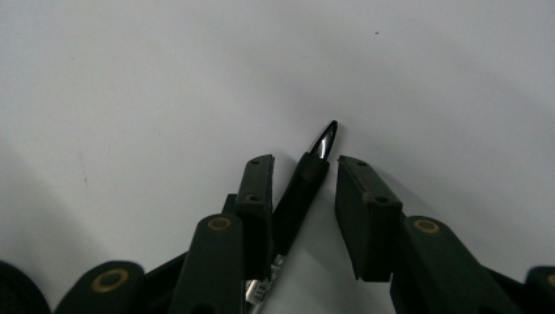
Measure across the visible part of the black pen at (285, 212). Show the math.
True span ≈ 1.0 cm
Edges: (276, 208), (301, 220)
Span in the image = √((301 − 276)² + (220 − 208)²) = 28 px
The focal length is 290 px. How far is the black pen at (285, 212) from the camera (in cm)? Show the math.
Distance from the camera = focal length × true span / span in the image = 290 × 1.0 / 28 = 10.4 cm
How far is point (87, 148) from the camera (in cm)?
12.8
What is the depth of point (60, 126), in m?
0.131
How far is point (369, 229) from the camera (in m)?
0.071
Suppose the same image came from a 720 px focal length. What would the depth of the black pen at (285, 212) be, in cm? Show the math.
Distance from the camera = focal length × true span / span in the image = 720 × 1.0 / 28 = 25.7 cm
